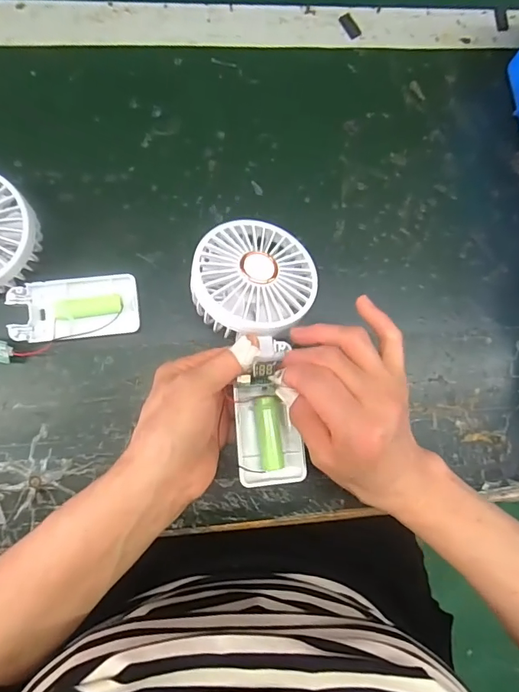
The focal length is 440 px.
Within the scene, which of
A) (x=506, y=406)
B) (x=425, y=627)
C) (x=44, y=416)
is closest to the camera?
(x=44, y=416)

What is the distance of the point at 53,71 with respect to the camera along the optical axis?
362 millimetres

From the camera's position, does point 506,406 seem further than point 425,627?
No

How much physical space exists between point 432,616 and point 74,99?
1.849 ft

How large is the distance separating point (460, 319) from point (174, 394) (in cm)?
25.8

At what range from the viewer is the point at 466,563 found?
271 millimetres

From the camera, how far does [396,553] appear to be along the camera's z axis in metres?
0.43

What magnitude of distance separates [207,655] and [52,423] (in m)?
0.20

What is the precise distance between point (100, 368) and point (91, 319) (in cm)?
3.8

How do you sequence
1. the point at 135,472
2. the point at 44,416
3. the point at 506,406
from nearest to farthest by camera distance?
1. the point at 135,472
2. the point at 44,416
3. the point at 506,406

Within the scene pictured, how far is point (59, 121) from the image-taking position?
35.9 cm

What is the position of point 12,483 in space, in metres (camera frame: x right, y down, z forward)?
(-0.184, 0.102, 0.328)

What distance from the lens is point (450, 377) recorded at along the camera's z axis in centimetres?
37.1

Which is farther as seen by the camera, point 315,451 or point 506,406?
point 506,406

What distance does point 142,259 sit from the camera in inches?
13.66

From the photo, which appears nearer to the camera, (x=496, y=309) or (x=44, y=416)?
(x=44, y=416)

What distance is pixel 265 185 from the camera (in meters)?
0.37

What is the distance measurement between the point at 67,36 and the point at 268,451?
37.5 cm

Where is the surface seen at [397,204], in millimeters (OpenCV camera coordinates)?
(119, -122, 382)

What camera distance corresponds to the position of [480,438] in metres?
0.37

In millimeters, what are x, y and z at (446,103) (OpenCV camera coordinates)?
(170, -220, 402)

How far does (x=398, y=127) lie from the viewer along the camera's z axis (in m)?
0.39

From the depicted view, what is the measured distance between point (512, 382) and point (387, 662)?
0.814 ft
